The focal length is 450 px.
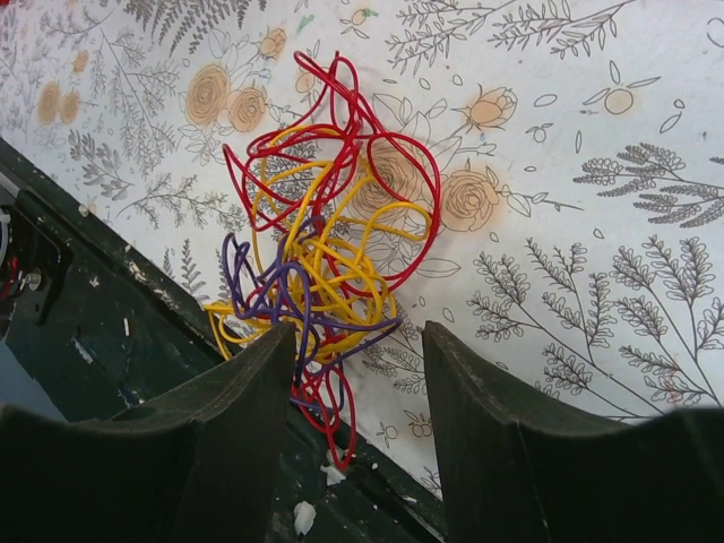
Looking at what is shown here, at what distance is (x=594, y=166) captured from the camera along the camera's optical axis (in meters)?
0.162

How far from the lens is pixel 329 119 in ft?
0.742

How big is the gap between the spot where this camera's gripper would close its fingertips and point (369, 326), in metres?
0.026

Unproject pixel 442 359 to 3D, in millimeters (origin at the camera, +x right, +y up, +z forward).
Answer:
(20, -20, 110)

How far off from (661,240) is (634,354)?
0.040 m

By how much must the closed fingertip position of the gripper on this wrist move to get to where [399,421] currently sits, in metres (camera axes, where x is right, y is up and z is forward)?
(0.018, -0.044, 0.044)

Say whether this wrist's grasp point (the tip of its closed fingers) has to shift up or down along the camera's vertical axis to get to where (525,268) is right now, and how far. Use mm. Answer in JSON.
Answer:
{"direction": "up", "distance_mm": 22}

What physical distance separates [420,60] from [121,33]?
0.265m

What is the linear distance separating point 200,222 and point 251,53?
104 mm

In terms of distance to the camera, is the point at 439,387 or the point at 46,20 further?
the point at 46,20

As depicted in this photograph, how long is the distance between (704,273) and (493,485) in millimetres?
122

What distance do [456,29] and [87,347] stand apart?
32.3 cm

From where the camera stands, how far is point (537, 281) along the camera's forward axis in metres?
0.169

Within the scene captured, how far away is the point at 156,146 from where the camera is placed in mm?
301

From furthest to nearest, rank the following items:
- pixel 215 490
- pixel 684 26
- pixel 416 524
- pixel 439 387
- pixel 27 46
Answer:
pixel 27 46, pixel 416 524, pixel 684 26, pixel 439 387, pixel 215 490

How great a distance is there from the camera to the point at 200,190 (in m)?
0.273

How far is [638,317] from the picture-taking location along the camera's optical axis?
151 millimetres

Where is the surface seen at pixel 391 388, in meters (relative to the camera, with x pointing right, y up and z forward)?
(0.013, -0.049, 0.196)

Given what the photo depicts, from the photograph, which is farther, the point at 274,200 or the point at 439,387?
the point at 274,200

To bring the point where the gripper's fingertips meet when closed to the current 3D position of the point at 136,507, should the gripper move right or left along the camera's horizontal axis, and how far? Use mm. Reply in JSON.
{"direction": "left", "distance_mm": 25}

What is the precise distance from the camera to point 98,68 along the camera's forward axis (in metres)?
0.349

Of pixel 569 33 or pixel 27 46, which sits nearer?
pixel 569 33

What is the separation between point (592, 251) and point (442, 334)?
0.241 feet

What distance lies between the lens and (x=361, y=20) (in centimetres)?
22.1

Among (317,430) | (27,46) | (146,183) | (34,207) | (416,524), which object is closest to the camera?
(416,524)

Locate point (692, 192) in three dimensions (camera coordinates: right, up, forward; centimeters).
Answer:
(11.0, 2.8, 14.6)

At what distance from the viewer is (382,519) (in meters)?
0.198
